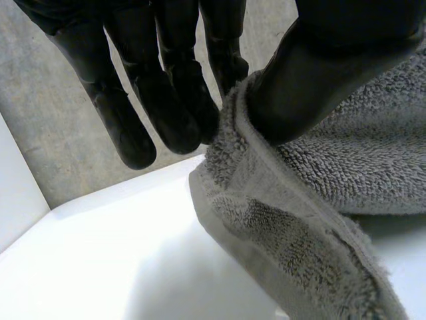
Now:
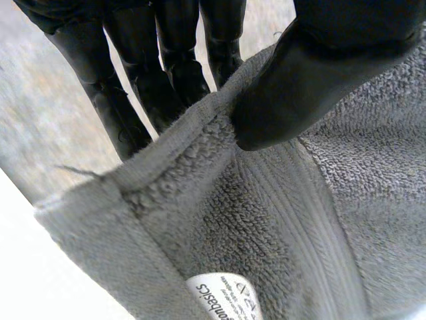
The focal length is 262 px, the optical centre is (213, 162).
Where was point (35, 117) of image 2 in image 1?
[30, 32]
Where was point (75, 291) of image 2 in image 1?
[27, 224]
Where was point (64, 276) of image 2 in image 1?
[20, 205]
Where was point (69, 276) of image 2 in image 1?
[26, 208]
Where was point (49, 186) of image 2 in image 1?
[30, 111]
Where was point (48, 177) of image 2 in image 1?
[31, 101]
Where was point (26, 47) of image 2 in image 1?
out of view
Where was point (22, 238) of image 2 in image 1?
out of view
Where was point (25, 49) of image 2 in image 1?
out of view
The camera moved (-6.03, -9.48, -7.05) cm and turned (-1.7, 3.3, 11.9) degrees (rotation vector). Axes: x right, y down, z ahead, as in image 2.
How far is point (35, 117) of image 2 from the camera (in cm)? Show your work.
In image 1: (30, 32)
Lens distortion: small
Without the rotation = (30, 32) rotated by (1.7, -3.3, -11.9) degrees = (-22, 61)
Shift in x = -22 − 35 = -57 px
Pixels from centre = -22 − 213 = -235 px
Depth = (focal length × move right − pixels from centre × move ahead) / shift = (262 × (-6.03) − (-235) × (-7.05)) / (-57) = (-1579.86 − 1656.75) / (-57) = -3236.61 / (-57) = 56.8 cm
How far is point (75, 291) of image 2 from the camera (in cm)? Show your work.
In image 1: (27, 224)
Lens distortion: small
Without the rotation = (27, 224) rotated by (1.7, -3.3, -11.9) degrees = (22, 258)
Shift in x = 22 − 75 = -53 px
Pixels from centre = 22 − 213 = -191 px
Depth = (focal length × move right − pixels from centre × move ahead) / shift = (262 × (-6.03) − (-191) × (-7.05)) / (-53) = (-1579.86 − 1346.55) / (-53) = -2926.41 / (-53) = 55.2 cm
